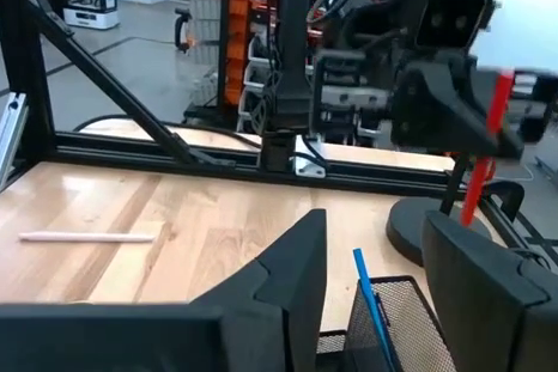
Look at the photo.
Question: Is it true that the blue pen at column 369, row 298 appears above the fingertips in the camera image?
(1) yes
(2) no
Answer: 2

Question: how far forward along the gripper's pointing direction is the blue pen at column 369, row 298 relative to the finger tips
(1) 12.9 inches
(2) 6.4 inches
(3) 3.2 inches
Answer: 2

